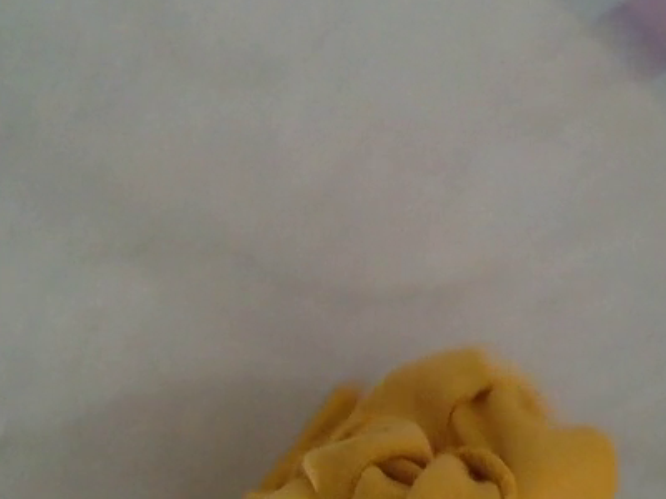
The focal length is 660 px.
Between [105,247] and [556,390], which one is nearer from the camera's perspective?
[105,247]

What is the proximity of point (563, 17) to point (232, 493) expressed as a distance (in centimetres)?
45.8

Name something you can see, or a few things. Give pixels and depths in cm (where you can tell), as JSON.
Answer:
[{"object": "t-shirt", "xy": [462, 439]}, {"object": "pale table", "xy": [164, 157], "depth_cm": 35.1}]

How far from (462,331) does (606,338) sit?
0.482ft

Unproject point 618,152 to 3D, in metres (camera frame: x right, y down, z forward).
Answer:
(0.242, -0.082, 0.554)

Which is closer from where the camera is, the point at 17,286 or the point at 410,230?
the point at 17,286

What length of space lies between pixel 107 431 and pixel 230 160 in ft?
0.52

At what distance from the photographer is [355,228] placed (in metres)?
0.40

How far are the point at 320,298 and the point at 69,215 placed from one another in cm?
14.1

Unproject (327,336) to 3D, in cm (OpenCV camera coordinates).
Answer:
(-0.3, 5.1, 37.7)

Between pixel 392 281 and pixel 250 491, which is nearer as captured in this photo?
pixel 250 491

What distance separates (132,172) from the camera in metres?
0.34

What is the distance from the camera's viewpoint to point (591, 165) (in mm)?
532

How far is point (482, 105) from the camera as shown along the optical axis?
48.0cm

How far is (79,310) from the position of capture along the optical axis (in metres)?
0.31

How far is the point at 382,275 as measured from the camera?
40.5cm

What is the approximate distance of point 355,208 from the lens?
40.5cm

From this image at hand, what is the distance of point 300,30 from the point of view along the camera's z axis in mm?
413
